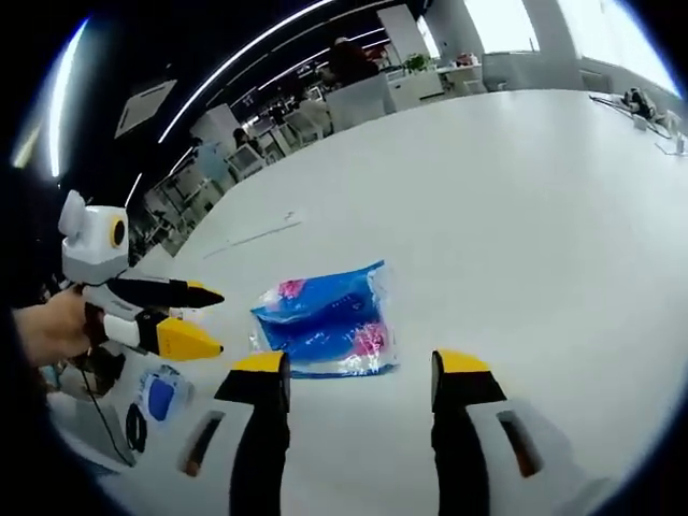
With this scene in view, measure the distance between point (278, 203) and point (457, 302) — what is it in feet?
1.488

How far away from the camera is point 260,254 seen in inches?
14.40

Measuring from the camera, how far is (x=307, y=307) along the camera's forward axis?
19.2 centimetres

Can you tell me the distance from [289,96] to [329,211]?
10.781 feet

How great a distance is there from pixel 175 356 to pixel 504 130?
1.899ft

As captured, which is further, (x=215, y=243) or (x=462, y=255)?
(x=215, y=243)

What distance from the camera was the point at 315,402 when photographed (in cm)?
15.3

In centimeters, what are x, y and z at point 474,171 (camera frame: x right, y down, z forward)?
(17.1, -11.5, 27.9)

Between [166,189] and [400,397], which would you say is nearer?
[400,397]

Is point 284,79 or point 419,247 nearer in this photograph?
point 419,247

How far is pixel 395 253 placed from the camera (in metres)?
0.237

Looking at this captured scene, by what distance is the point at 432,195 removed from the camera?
0.915 feet

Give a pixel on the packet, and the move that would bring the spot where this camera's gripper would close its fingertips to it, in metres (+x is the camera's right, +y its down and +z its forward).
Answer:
[323,317], offset (-0.039, 0.001, 0.060)

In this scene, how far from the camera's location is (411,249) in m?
0.230

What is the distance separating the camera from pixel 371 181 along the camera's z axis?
1.246 ft

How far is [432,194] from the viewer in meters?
0.282

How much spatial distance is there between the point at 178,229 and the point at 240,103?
2989 mm

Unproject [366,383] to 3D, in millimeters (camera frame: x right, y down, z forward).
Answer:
(8, 100, 152)
